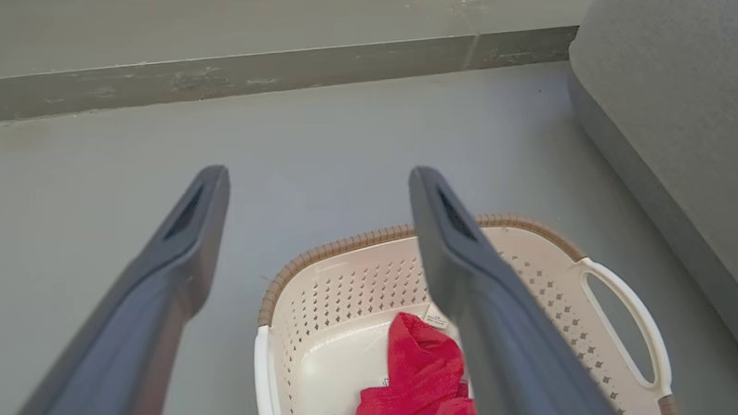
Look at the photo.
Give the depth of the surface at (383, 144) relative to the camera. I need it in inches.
Close to 25.4 in.
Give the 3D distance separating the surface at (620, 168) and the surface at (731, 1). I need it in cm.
Roughly 22.9 cm in a straight line.
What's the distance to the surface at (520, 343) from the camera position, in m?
About 0.070 m.
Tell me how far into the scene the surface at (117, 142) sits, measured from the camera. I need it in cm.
Estimated at 57.2 cm.
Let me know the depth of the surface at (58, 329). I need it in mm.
Close to 438 mm.
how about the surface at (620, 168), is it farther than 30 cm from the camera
Yes
